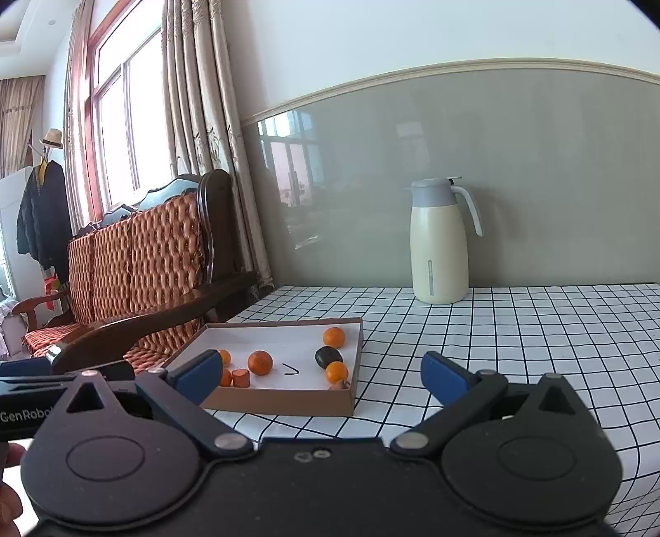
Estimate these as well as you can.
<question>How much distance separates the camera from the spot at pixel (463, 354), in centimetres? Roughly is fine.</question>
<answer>It's roughly 45 centimetres from the lens.</answer>
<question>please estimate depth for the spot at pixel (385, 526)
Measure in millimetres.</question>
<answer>About 36 millimetres from the camera.</answer>
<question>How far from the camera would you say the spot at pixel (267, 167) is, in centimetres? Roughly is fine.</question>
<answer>It's 90 centimetres away.</answer>
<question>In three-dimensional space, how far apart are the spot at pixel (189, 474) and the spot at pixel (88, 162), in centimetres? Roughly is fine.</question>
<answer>My estimate is 235 centimetres.</answer>
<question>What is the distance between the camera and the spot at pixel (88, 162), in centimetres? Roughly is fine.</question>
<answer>Close to 154 centimetres.</answer>
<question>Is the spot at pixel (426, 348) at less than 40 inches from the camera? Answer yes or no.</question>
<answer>Yes.</answer>
